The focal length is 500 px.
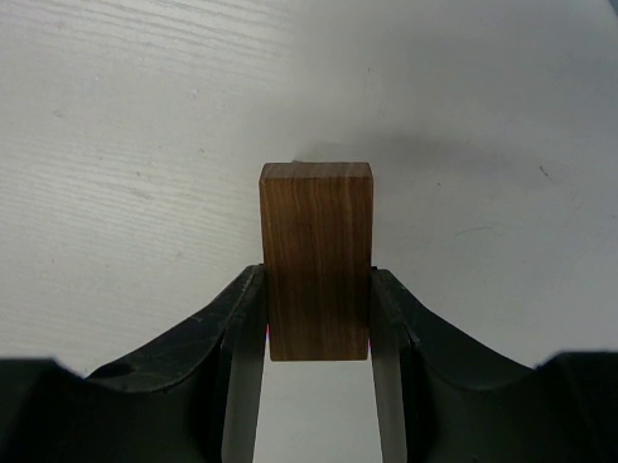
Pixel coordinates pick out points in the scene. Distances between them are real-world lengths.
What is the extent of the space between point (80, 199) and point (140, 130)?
0.156 feet

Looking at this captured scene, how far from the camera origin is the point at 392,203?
0.247 m

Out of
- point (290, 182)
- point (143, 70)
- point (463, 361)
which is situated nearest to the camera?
point (463, 361)

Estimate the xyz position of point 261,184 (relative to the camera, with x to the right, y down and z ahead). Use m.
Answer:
(-0.012, -0.012, 0.132)

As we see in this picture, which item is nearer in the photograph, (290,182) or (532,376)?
(532,376)

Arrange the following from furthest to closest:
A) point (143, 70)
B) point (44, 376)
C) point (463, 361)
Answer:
point (143, 70), point (463, 361), point (44, 376)

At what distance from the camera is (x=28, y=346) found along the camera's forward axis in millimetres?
274

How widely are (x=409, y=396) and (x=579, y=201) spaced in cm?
21.2

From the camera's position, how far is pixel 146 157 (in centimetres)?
23.5

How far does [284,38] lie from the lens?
21.7 centimetres

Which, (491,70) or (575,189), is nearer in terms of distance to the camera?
(491,70)

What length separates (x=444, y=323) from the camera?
0.097 m

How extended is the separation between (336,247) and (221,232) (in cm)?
12.4

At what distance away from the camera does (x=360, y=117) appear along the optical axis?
0.756 ft

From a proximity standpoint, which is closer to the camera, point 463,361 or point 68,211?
point 463,361

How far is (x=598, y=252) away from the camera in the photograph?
25.9 centimetres

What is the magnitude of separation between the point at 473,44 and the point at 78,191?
0.198 meters

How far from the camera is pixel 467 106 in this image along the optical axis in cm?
22.9

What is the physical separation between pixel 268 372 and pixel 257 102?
5.87 inches

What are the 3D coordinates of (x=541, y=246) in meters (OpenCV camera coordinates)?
(0.121, 0.008, 0.257)

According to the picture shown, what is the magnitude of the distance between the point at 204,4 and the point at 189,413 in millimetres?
192

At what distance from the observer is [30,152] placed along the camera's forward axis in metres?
0.234

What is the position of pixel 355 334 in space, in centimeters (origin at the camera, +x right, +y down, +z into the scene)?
(1.4, 3.0, 14.8)
